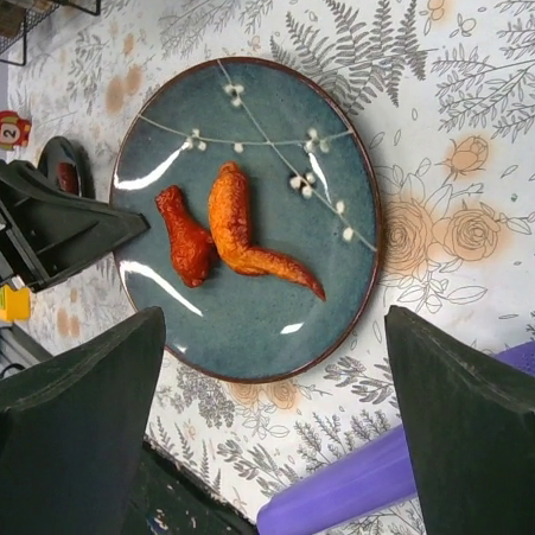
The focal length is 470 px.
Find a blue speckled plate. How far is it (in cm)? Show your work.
Position in the image: (240, 327)
Endpoints: (246, 58), (246, 381)
Span in the image = 381 - 58 = 323 px
Real span ≈ 21.2 cm
Distance from the camera = focal length · real span / span in the image = 470 · 21.2 / 323 = 30.8 cm
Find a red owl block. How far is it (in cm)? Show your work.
Position in the image: (6, 131)
Endpoints: (3, 147), (9, 111)
Span in the image = √((9 - 3)² + (147 - 111)²) = 36 px
Real span ≈ 5.2 cm
Distance from the camera = focal length · real span / span in the image = 470 · 5.2 / 36 = 67.9 cm
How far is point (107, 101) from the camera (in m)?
0.499
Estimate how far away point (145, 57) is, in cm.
44.4
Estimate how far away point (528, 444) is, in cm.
6.3
